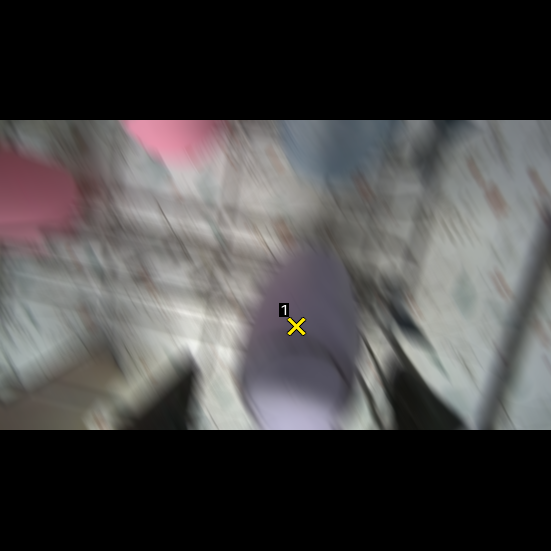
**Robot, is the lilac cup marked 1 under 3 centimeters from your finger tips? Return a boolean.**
True

